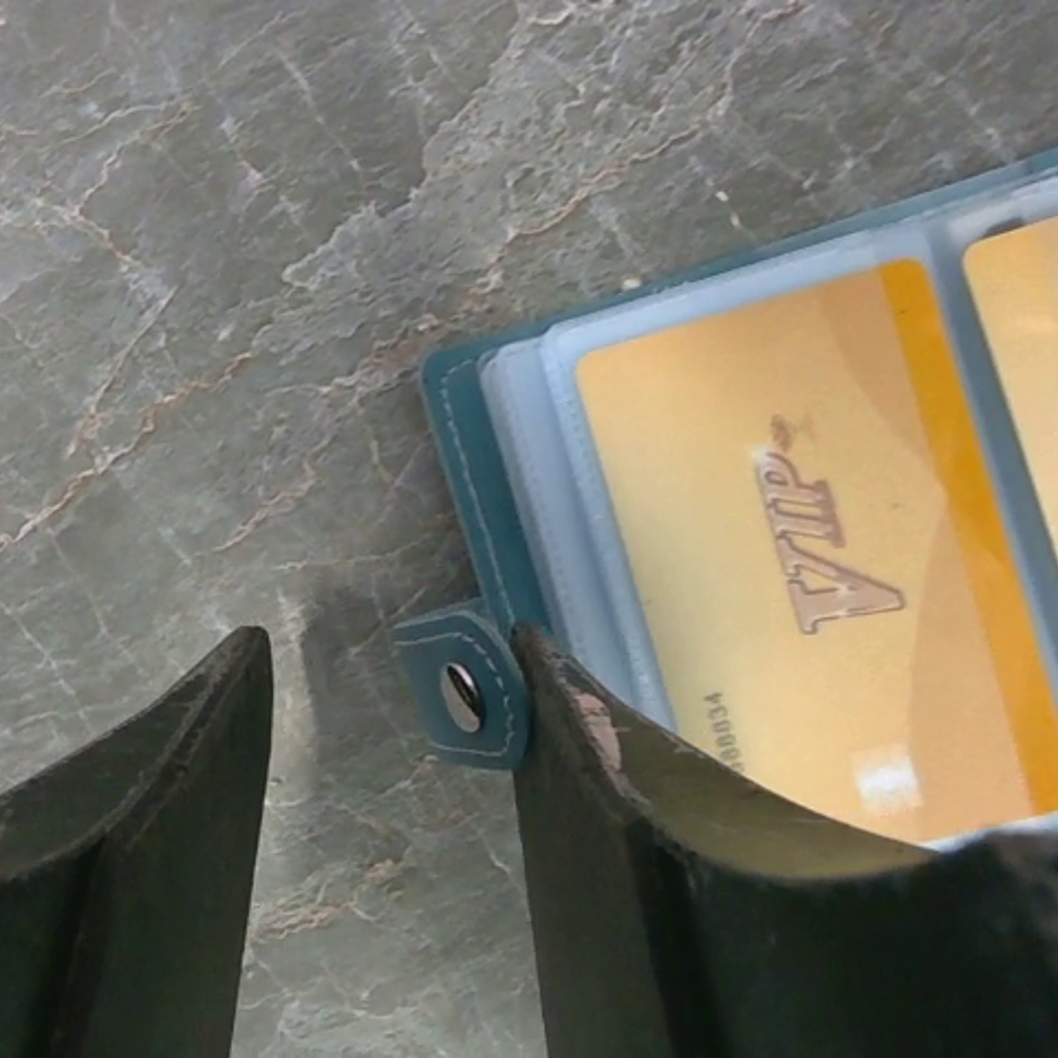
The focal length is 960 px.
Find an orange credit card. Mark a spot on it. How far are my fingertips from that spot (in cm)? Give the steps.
Where the fingertips would meet: pixel (386, 651), depth ≈ 14.9 cm
Orange credit card: pixel (783, 424), depth ≈ 14.3 cm
Ahead = object depth - fingertip depth = 14.3 - 14.9 = -0.6 cm
Right of the fingertips ≈ 6.0 cm
Down from the fingertips ≈ -3.5 cm
Total distance = sqrt(ahead^2 + right^2 + down^2) = sqrt((-0.6)^2 + 6.0^2 + (-3.5)^2) = 7.0 cm
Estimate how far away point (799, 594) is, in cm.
14.3
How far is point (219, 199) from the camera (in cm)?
17.0
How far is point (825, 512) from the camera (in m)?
0.143
